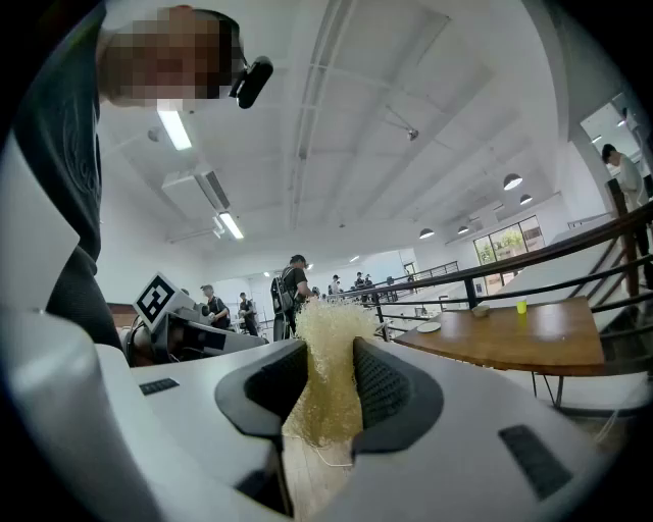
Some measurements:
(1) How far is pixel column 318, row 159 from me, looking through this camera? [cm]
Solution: 262.8 cm
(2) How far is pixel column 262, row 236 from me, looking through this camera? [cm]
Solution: 452.8 cm
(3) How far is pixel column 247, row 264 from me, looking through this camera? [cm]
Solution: 437.6 cm
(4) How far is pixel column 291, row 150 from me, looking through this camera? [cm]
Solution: 220.7 cm
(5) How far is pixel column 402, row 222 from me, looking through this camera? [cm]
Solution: 542.9 cm
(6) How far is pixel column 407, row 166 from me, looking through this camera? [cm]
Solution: 304.7 cm
